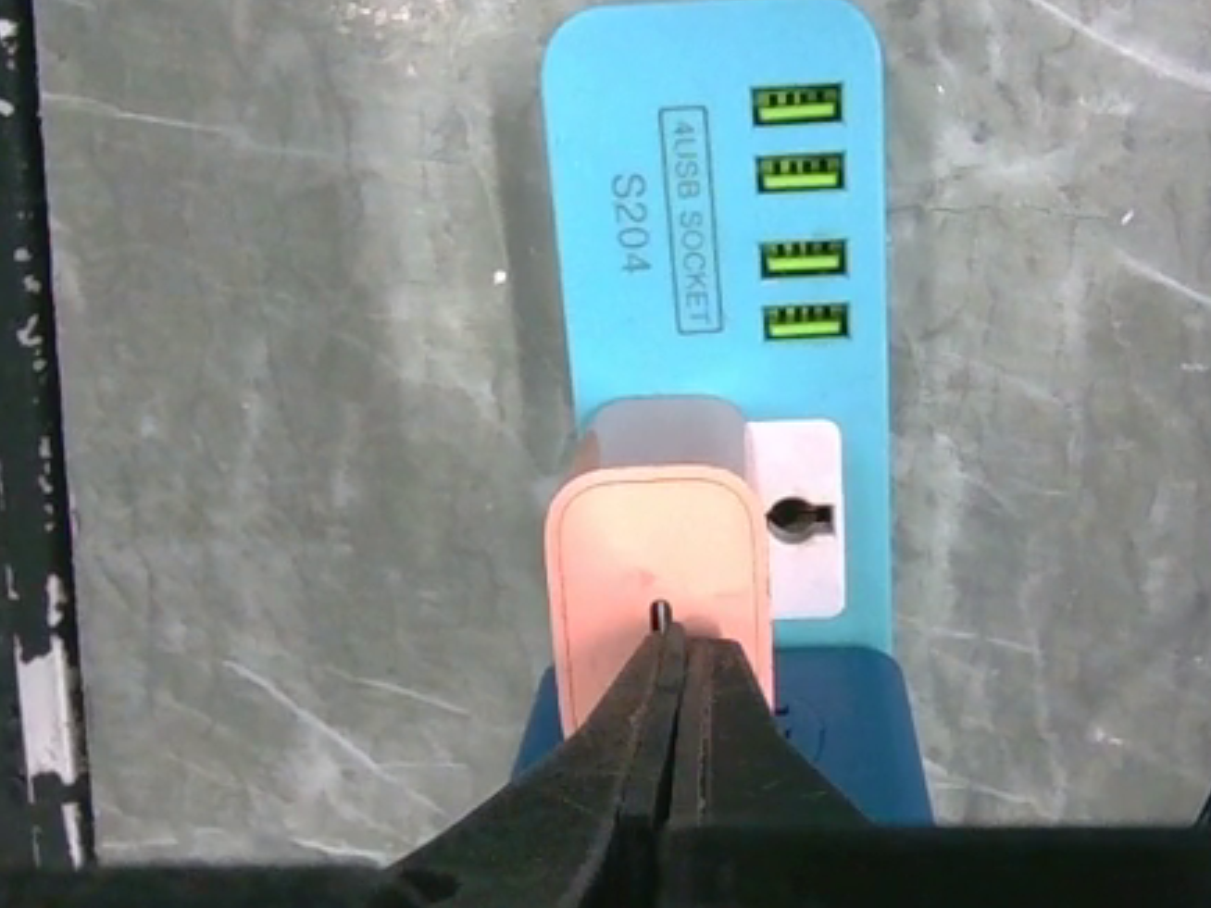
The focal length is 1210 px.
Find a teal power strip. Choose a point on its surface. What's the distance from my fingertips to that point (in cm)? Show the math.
Where the fingertips would meet: pixel (694, 662), depth ≈ 14.9 cm
Teal power strip: pixel (715, 93), depth ≈ 17.0 cm
Ahead = object depth - fingertip depth = 17.0 - 14.9 = 2.1 cm
Right of the fingertips ≈ 0.2 cm
Down from the fingertips ≈ -7.8 cm
Total distance = sqrt(ahead^2 + right^2 + down^2) = sqrt(2.1^2 + 0.2^2 + (-7.8)^2) = 8.1 cm
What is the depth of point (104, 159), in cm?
20.8
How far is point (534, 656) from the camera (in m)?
0.238
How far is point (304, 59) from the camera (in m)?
0.200
